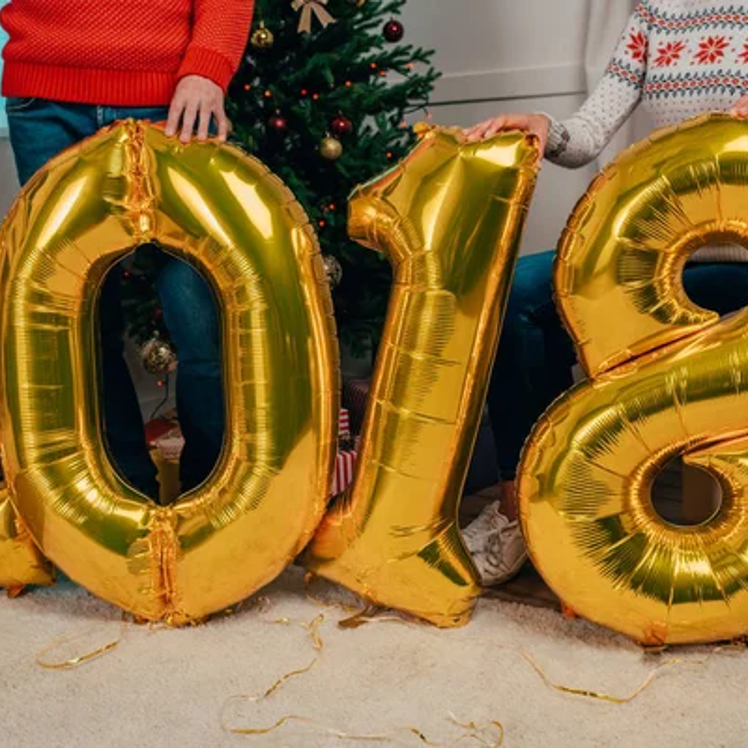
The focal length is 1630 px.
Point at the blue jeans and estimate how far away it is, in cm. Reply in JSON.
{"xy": [176, 302], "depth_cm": 308.9}
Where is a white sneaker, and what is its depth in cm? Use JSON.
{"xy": [496, 546], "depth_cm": 310.8}
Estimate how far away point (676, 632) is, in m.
2.746
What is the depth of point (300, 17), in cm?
362.0
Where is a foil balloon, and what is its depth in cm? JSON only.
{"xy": [255, 369], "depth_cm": 282.6}
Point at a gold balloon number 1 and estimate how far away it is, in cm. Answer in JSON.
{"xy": [427, 371], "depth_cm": 278.9}
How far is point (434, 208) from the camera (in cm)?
277.0
